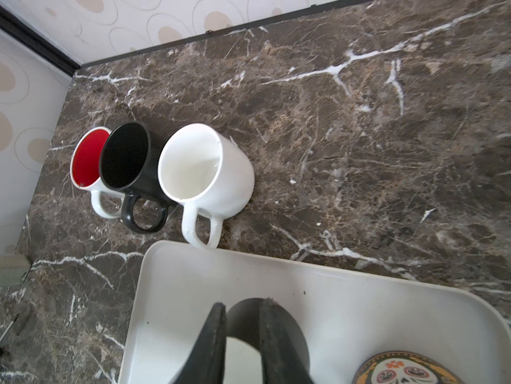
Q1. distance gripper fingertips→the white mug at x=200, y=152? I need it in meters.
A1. approx. 0.21 m

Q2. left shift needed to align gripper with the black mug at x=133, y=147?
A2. yep

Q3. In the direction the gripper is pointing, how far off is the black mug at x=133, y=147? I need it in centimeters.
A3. approx. 22 cm

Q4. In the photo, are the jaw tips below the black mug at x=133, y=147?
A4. yep

